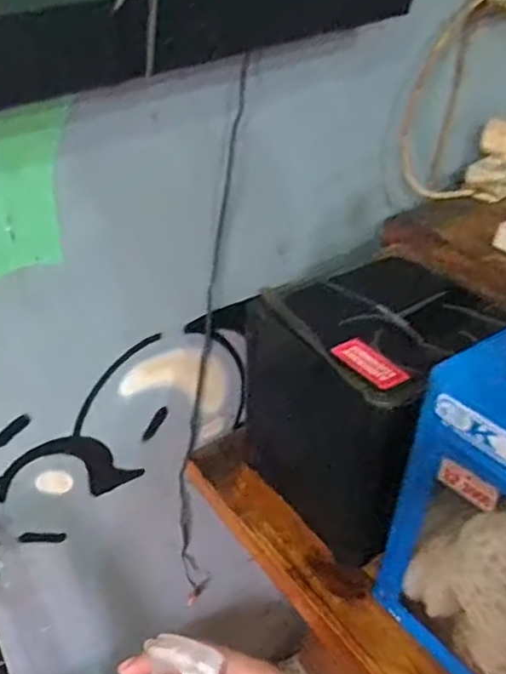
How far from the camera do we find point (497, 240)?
36.00 inches

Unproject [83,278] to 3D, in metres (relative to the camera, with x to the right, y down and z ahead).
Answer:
(-0.196, -0.064, 0.757)

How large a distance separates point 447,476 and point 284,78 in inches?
19.10

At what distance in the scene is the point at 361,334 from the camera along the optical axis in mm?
802

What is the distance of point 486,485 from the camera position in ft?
1.953

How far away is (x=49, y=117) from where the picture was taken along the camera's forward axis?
66.2 centimetres

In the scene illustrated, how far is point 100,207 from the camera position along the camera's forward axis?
2.413 feet

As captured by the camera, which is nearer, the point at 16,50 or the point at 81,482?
the point at 16,50

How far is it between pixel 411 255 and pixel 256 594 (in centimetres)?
89.7

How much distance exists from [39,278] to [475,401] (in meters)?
0.459

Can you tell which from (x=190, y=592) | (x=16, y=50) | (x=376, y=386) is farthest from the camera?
(x=190, y=592)

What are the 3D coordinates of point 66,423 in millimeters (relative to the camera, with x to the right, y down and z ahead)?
(-249, 116, 841)

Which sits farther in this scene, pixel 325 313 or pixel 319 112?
pixel 319 112

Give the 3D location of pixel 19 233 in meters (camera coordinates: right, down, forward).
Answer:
(-0.244, -0.104, 0.683)

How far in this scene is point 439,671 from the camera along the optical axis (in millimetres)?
712

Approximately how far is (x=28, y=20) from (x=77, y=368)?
36.9 cm

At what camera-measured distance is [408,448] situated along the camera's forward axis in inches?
27.20

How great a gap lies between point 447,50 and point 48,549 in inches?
34.37

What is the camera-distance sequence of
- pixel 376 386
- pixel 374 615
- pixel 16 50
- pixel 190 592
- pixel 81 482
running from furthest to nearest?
1. pixel 190 592
2. pixel 81 482
3. pixel 374 615
4. pixel 376 386
5. pixel 16 50

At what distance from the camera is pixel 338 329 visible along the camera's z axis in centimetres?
80.6

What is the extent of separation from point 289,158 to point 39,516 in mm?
583

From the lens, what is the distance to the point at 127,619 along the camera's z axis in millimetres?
1115

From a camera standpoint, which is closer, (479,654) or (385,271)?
(479,654)
